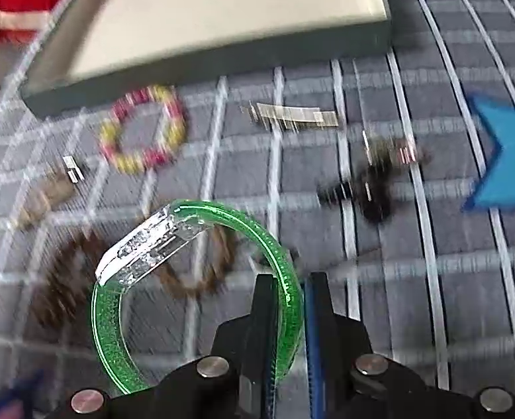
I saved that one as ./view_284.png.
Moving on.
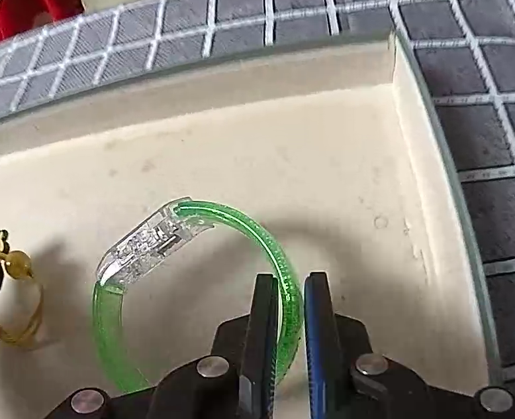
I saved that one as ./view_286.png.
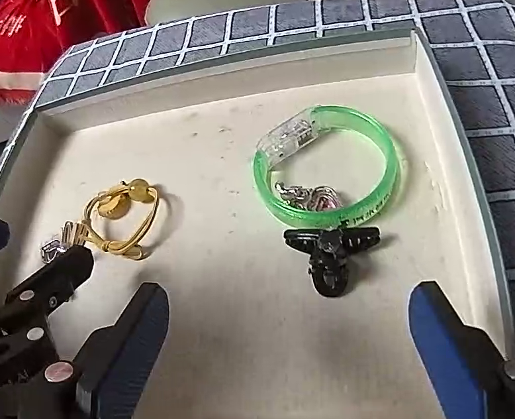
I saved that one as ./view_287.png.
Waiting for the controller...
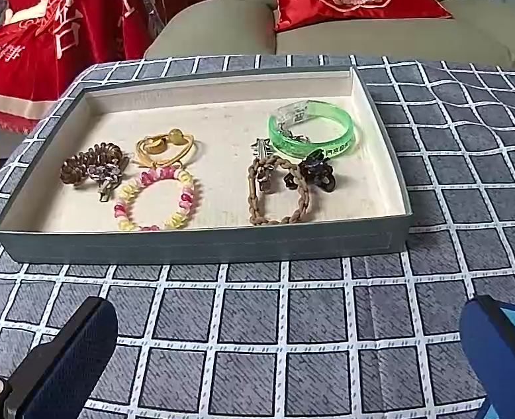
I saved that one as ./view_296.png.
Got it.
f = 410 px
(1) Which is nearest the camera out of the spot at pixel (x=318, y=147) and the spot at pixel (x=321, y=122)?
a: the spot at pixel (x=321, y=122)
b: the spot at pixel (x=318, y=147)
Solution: b
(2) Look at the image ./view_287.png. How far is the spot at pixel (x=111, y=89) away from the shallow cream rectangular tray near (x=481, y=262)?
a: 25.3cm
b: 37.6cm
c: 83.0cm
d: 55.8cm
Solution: a
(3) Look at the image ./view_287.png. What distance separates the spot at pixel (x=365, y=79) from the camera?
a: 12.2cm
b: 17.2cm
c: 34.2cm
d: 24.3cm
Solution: d
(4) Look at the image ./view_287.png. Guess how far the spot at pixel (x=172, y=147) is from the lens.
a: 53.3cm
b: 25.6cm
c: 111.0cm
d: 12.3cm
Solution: b
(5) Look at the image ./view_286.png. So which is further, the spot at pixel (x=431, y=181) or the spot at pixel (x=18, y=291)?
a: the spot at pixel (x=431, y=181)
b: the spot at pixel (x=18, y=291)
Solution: b
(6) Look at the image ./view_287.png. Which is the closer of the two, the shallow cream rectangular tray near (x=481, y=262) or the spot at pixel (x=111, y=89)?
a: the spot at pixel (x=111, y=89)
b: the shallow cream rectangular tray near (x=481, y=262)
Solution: b
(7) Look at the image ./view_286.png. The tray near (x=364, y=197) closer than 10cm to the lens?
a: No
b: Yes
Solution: a
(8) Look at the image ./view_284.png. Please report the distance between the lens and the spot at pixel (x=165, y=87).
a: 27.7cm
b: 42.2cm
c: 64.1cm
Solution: a
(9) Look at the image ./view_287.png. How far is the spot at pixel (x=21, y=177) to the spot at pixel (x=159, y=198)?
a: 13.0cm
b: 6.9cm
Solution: a
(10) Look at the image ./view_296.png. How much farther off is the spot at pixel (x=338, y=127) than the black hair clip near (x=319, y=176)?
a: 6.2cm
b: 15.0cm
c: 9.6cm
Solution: a
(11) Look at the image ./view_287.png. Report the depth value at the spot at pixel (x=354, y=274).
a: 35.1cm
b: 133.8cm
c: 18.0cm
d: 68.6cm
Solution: c
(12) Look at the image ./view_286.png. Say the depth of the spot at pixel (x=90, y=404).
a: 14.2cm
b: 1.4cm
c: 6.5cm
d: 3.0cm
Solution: c
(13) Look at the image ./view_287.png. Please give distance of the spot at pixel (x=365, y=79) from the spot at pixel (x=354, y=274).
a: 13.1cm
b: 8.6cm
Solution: a
